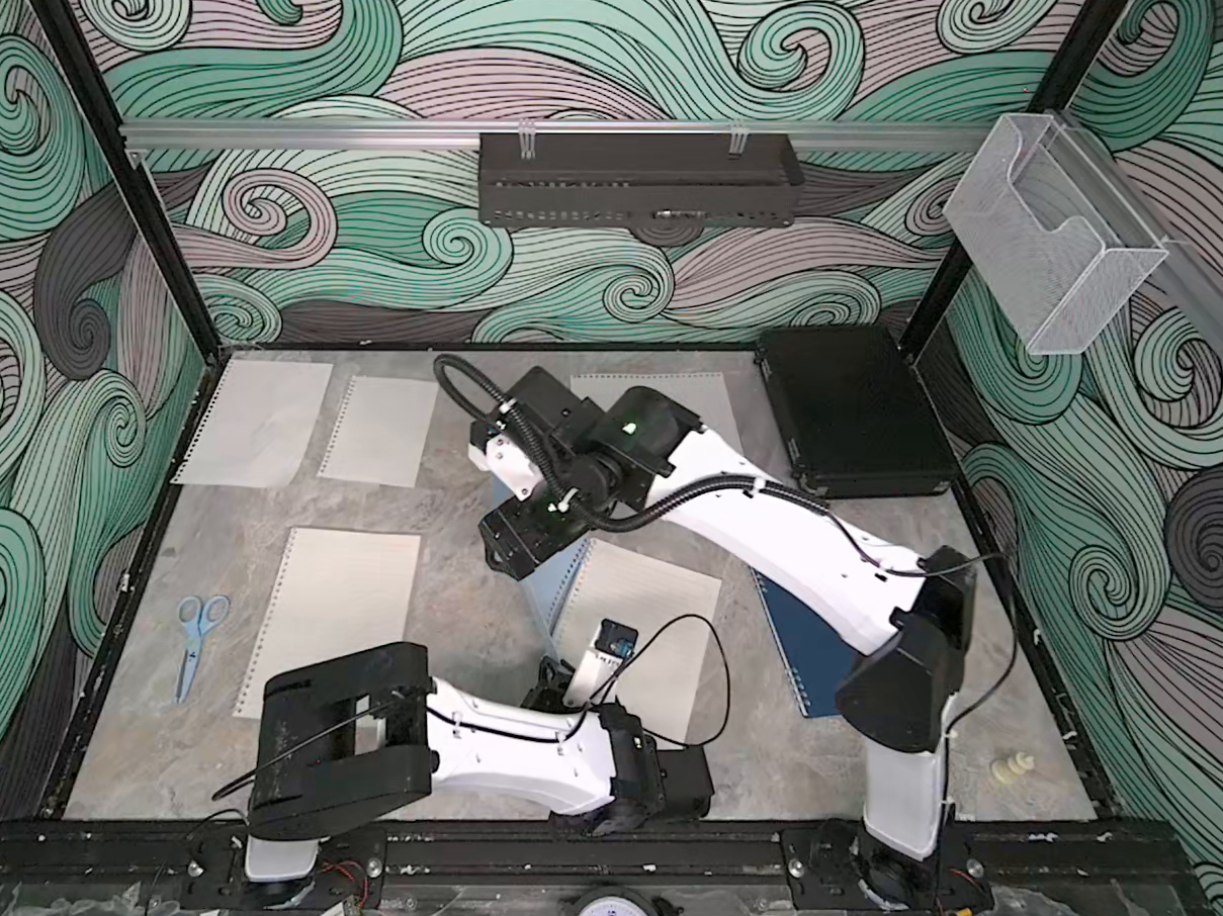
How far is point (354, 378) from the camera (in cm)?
119.2
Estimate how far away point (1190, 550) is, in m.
0.758
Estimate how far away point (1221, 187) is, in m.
0.720
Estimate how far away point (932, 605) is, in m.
0.516
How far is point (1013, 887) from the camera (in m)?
0.734
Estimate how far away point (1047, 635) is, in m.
0.952
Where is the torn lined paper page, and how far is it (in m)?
(258, 425), 1.128 m
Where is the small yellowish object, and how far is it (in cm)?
(1006, 771), 78.9 cm
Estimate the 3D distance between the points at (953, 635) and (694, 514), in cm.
20.1
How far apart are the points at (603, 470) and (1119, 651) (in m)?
0.744
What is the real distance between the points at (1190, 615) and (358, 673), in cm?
84.2
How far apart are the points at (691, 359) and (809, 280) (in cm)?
22.3
